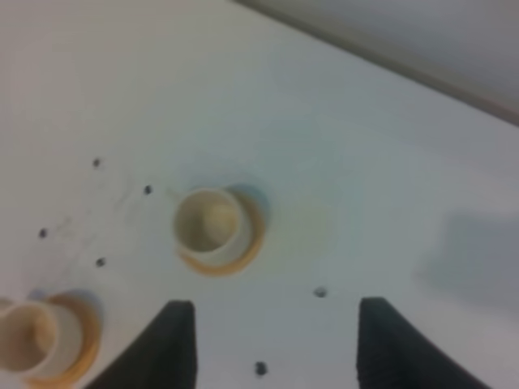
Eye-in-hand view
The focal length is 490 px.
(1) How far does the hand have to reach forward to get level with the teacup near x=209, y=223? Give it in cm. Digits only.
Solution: 26.1
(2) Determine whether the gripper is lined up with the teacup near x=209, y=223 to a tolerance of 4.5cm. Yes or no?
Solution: No
